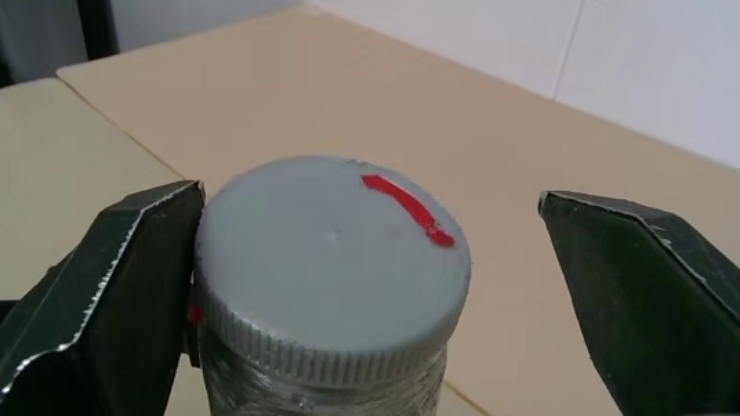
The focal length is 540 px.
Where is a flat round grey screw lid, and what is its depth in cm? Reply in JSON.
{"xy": [329, 268], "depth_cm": 7.9}
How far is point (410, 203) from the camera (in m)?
0.092
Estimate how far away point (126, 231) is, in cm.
6.8
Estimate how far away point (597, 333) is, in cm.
8.1
